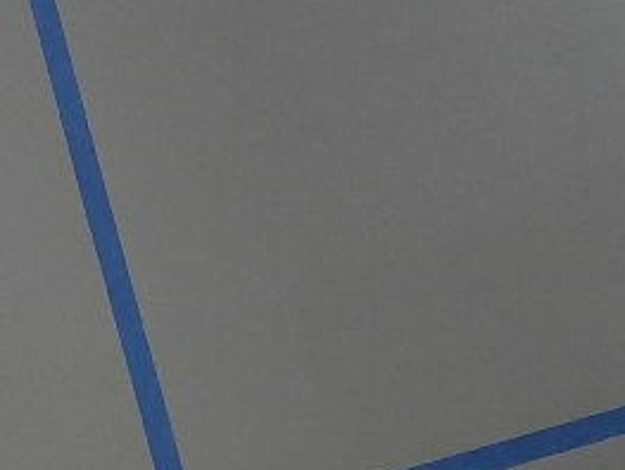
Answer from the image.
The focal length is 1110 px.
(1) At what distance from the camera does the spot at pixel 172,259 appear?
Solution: 42.9 cm
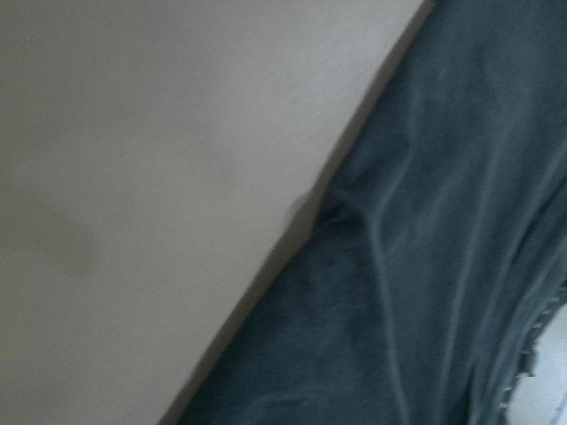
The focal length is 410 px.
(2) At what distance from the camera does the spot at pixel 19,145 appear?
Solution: 17.0 cm
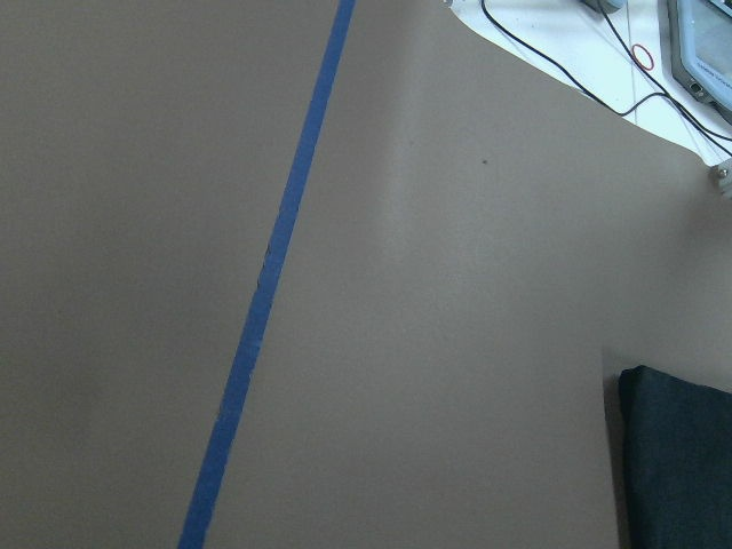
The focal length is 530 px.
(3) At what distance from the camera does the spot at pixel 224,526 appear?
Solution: 22.3 cm
